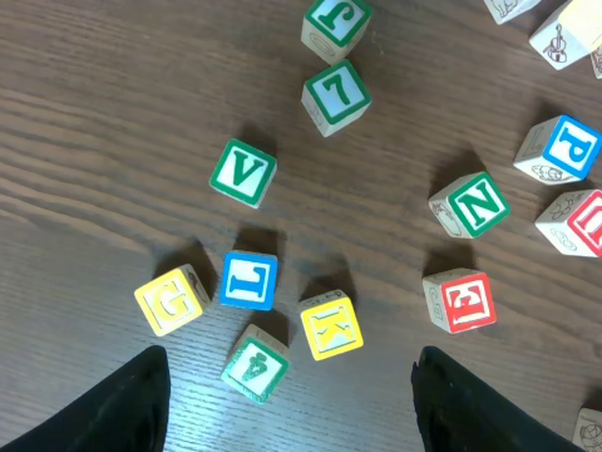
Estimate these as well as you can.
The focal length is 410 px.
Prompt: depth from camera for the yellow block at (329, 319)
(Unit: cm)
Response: About 23.3 centimeters from the camera.

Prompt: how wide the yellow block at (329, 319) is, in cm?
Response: Looks like 2.9 centimeters.

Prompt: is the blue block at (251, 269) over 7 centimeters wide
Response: No.

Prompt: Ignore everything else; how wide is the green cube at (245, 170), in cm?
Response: Maybe 3.1 centimeters.

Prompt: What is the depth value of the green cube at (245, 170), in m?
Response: The green cube at (245, 170) sits about 0.233 meters away.

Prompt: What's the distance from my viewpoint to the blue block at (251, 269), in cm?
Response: It's 23.2 centimeters away.

